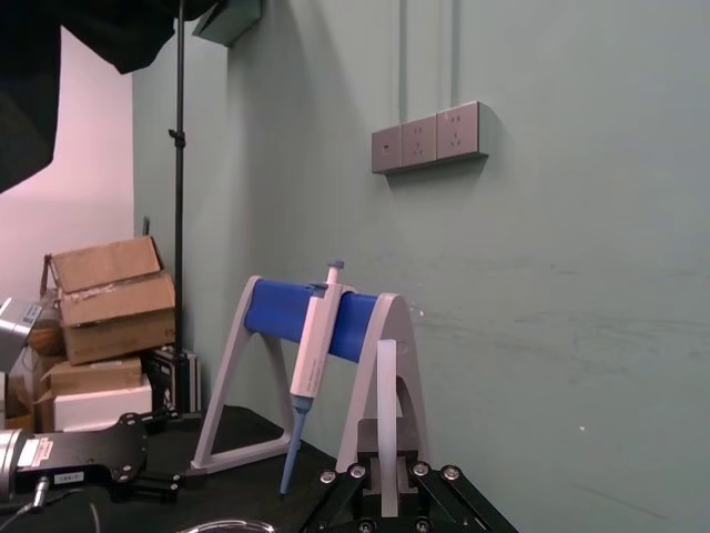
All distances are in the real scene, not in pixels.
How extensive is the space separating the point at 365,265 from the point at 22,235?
2022 mm

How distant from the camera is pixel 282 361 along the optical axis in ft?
2.194

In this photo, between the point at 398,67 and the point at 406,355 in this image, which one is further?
the point at 398,67

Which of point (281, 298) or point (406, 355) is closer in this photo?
point (406, 355)

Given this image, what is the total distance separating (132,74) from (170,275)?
1230 mm

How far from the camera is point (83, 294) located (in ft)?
5.230

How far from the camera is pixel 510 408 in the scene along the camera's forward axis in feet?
2.408

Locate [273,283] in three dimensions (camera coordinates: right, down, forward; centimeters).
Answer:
(-11.7, 1.4, 59.6)

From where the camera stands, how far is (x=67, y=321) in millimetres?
1546

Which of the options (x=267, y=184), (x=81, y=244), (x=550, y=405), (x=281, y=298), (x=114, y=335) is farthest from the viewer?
(x=81, y=244)

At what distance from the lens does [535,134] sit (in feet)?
2.278

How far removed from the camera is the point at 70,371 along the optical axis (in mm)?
1546

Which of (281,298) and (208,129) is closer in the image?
(281,298)

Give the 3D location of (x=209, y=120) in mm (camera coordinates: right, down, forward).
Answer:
(-560, -571, 1621)

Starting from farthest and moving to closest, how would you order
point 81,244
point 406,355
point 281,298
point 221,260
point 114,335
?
point 81,244 > point 114,335 > point 221,260 > point 281,298 > point 406,355

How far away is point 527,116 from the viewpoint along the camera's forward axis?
2.307 ft

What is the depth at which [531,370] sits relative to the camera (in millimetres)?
706

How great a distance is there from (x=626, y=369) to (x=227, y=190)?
4.259 ft

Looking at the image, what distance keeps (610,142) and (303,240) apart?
76.4 centimetres

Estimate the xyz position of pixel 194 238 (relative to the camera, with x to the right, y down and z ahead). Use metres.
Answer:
(-0.658, -0.142, 1.741)

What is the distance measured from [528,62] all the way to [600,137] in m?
0.180

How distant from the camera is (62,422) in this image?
1494mm

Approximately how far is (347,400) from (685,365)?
0.682 m
